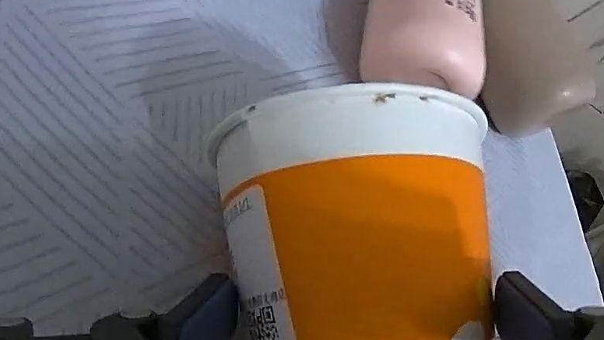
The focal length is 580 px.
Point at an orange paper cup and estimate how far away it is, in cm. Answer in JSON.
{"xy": [355, 205], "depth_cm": 12.9}
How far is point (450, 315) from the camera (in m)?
0.13
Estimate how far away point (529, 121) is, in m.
0.37
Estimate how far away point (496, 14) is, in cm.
36.1
